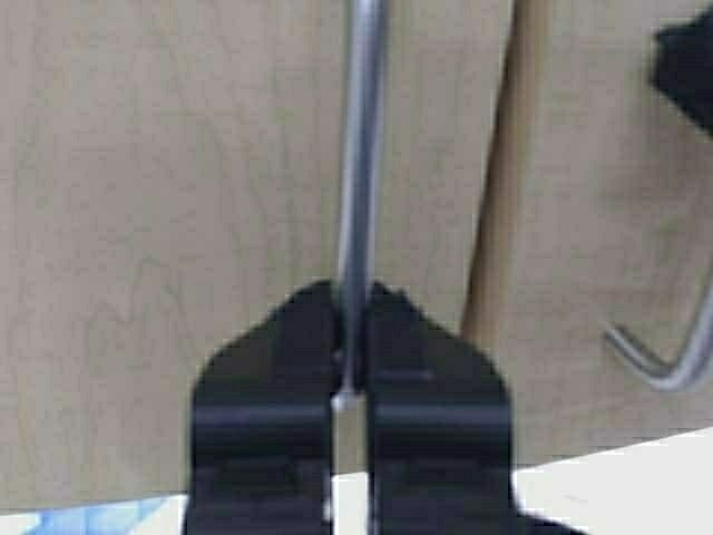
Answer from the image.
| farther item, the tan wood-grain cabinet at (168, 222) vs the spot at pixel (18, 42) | The tan wood-grain cabinet at (168, 222) |
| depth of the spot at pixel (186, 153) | 19 cm |
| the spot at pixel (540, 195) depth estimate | 21 cm |
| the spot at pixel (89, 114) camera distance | 18 cm |
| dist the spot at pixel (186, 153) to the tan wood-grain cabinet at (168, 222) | 2 cm |
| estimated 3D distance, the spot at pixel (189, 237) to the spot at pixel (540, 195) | 10 cm |
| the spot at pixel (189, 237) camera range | 20 cm |
